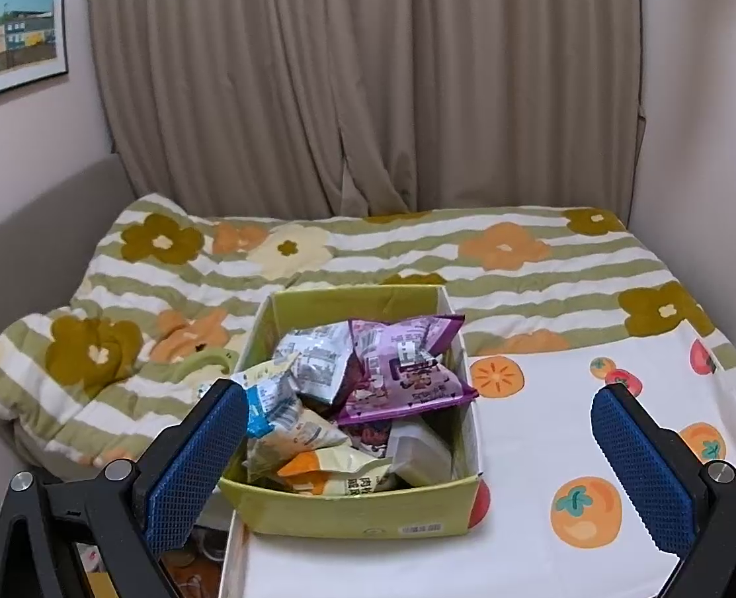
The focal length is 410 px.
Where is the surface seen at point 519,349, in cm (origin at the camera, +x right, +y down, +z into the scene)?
(33.2, 11.5, 85.8)

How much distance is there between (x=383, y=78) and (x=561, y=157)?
0.78 m

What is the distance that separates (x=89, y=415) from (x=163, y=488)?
925 mm

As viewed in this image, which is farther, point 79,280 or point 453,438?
point 79,280

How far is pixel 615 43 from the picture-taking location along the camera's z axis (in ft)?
3.53

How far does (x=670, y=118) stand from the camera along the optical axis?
39.77 inches

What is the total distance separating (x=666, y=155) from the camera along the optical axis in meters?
1.08

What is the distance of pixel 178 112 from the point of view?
53.84 inches

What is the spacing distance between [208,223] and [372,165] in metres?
0.65

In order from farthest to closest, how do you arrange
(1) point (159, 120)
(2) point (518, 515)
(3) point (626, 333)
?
(1) point (159, 120) → (3) point (626, 333) → (2) point (518, 515)

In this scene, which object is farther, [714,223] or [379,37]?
[379,37]

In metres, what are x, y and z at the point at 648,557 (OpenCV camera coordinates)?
(0.283, 0.288, 0.293)

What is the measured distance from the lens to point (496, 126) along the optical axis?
4.438 ft

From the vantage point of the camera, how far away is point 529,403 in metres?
0.52

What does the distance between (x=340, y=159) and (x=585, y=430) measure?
1.29m

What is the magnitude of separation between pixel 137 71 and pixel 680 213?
81.90 inches

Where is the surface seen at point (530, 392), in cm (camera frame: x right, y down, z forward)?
(22.4, 13.4, 52.9)

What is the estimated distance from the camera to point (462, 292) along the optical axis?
1060mm

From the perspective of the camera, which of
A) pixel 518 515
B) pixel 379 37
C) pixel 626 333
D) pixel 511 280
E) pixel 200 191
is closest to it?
pixel 518 515

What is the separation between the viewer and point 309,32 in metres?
1.20

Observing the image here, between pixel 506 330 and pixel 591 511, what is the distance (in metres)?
0.58

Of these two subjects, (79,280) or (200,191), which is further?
(200,191)

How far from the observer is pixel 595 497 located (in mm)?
376
